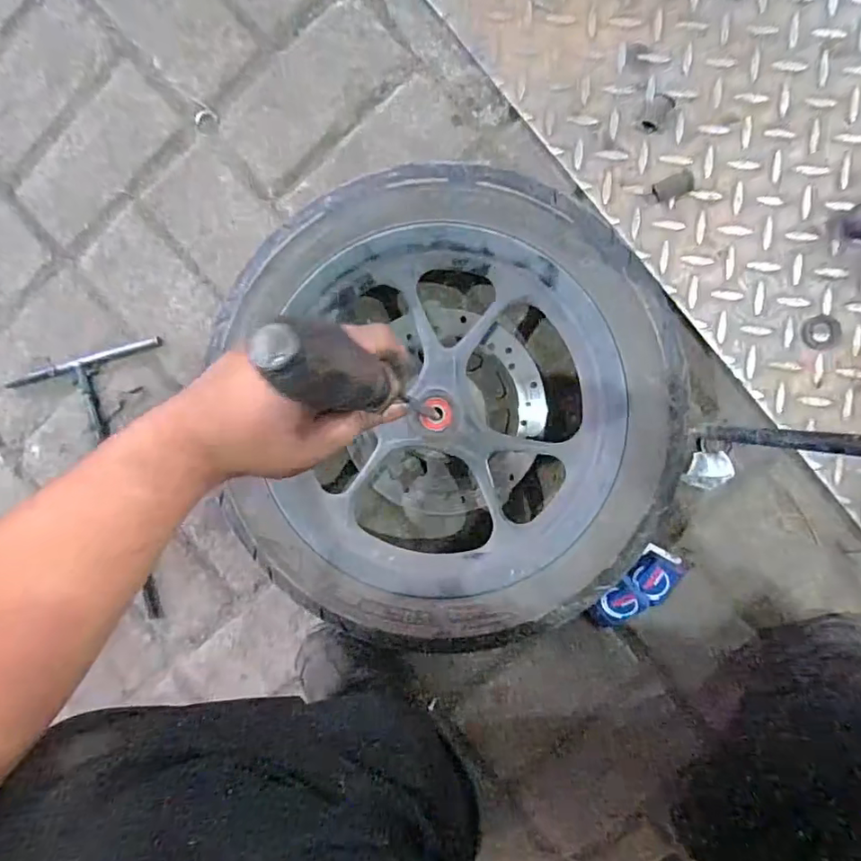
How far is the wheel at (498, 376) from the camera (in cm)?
51.2
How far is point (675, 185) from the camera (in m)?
0.498
